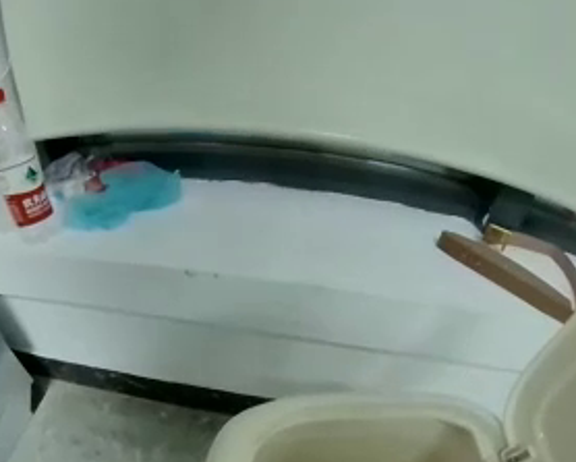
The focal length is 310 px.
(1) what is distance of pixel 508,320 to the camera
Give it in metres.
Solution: 0.38
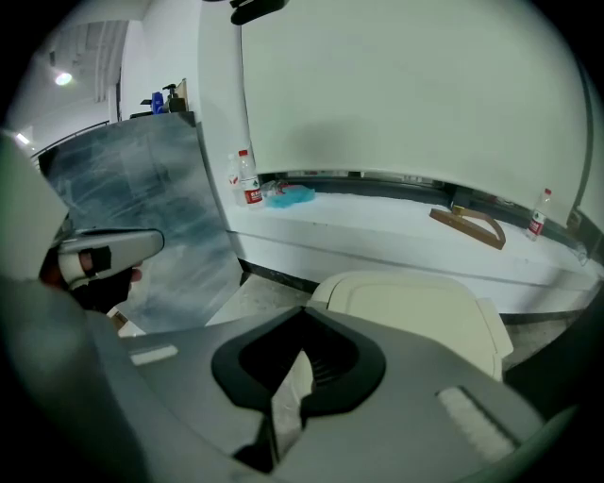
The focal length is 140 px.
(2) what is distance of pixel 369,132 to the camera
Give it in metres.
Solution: 0.38
